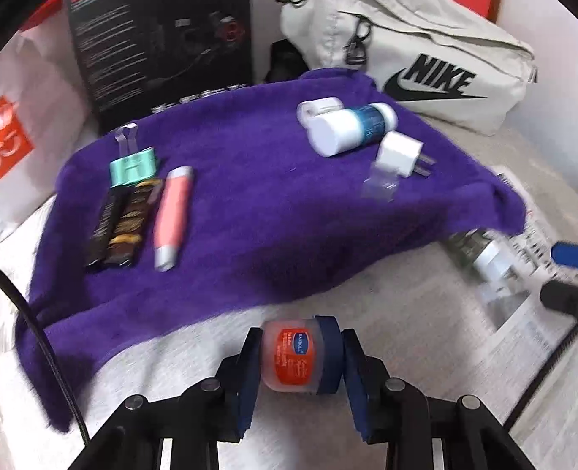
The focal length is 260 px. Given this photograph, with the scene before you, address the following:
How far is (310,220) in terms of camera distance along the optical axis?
6.50 inches

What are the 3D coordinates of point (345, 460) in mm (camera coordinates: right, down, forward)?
(25, 102, 82)

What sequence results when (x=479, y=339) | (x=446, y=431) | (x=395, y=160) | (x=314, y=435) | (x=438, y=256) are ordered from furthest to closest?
(x=395, y=160) > (x=438, y=256) > (x=479, y=339) > (x=314, y=435) > (x=446, y=431)

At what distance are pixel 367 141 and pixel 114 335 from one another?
225mm

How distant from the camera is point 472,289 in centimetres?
13.6

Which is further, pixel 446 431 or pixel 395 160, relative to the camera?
pixel 395 160

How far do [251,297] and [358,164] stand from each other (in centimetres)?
14.1

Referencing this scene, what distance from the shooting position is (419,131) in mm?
202

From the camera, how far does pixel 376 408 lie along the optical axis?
2.46 inches

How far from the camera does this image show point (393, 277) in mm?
144

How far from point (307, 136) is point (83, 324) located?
8.83 inches

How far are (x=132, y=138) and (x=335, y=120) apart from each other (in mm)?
171

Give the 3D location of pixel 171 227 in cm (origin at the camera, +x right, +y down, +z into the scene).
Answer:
(-7.3, -0.6, 15.0)

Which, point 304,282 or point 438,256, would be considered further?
point 438,256

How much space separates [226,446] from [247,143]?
0.740 feet

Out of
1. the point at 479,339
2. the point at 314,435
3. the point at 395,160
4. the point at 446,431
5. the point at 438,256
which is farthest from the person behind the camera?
the point at 395,160

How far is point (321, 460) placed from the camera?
8.4 centimetres

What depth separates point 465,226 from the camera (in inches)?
6.23

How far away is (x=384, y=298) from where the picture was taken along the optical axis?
0.135 metres

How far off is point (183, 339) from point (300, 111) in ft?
0.722

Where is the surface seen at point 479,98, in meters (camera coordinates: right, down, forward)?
(0.241, -0.191, 0.235)

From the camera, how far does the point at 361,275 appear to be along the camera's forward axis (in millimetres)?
145

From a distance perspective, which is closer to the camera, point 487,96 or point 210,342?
point 210,342
